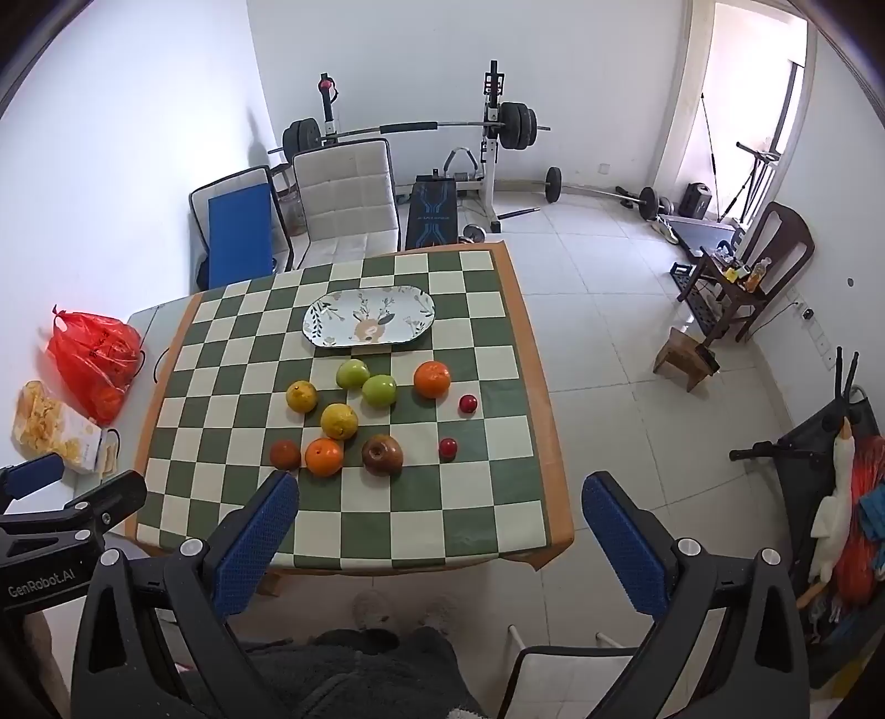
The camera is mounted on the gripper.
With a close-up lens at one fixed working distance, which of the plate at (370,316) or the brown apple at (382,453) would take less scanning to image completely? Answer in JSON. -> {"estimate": "the brown apple"}
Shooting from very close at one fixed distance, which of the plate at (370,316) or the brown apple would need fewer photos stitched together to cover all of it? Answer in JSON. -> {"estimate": "the brown apple"}
